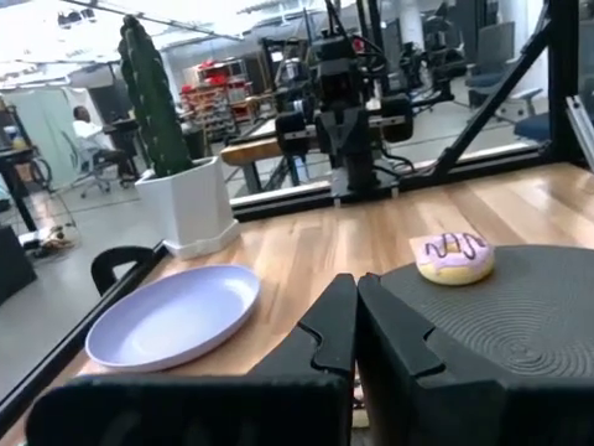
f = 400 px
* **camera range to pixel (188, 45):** 3.991 m
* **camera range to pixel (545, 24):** 0.624 m
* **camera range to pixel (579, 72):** 0.707 m
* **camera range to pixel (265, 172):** 2.132 m
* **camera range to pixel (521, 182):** 0.646 m
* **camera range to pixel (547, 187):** 0.605 m
